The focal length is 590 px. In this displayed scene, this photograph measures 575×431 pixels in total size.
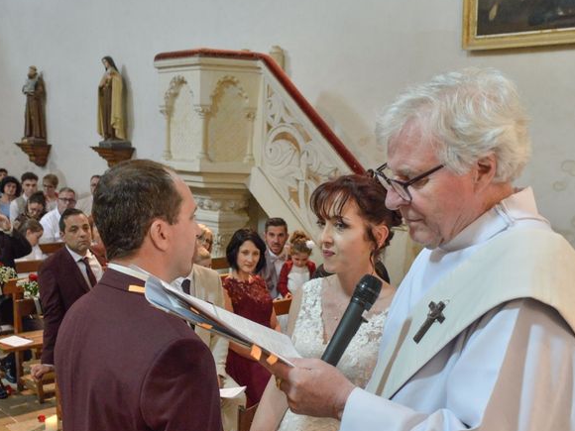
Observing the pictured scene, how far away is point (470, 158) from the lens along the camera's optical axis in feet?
4.10

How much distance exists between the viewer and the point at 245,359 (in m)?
3.58

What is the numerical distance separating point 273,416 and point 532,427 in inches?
47.2

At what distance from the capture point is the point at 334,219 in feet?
7.44

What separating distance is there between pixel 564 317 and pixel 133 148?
31.6 feet

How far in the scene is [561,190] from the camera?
5.30 metres

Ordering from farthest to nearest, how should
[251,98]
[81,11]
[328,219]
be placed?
[81,11]
[251,98]
[328,219]

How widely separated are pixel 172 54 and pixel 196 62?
0.45 metres

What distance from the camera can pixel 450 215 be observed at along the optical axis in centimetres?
132

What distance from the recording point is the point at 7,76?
44.0 ft

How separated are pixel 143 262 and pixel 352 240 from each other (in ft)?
3.19

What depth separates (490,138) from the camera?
1229 mm

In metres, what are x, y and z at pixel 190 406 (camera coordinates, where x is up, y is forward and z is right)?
(-0.42, 1.29, -0.21)

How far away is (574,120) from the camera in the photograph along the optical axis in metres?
5.23

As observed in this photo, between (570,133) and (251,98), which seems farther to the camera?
(251,98)

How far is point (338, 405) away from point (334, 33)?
6.40m

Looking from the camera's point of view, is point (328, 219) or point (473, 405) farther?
point (328, 219)

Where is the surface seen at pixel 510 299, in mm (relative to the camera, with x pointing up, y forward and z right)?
(-161, 1120, 425)

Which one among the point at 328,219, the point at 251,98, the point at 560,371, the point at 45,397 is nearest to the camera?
the point at 560,371

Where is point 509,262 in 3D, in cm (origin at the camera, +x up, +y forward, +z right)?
(-9, 118, 45)

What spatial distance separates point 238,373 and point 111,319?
2340mm

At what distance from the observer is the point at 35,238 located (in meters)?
6.62

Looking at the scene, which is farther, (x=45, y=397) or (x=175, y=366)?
(x=45, y=397)
